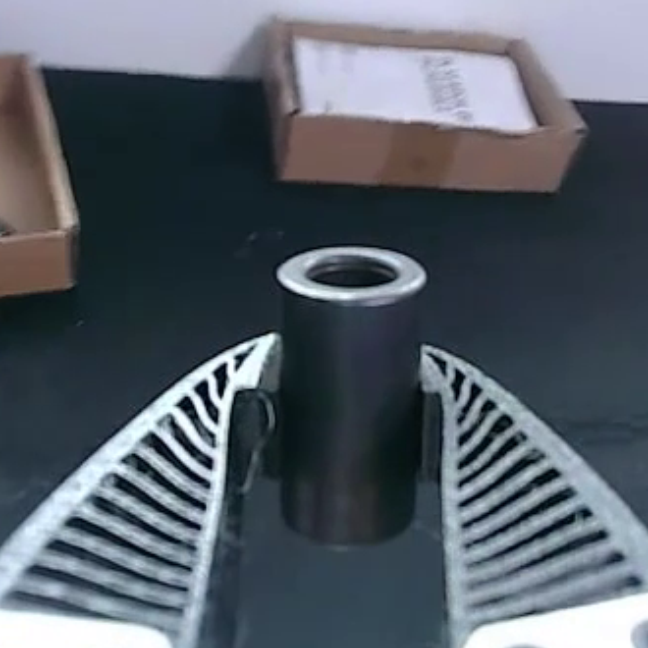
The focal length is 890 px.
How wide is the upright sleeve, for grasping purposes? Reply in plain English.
Maybe 20 mm.
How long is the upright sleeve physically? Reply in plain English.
Looks like 43 mm.
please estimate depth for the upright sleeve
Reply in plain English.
Estimated at 122 mm.
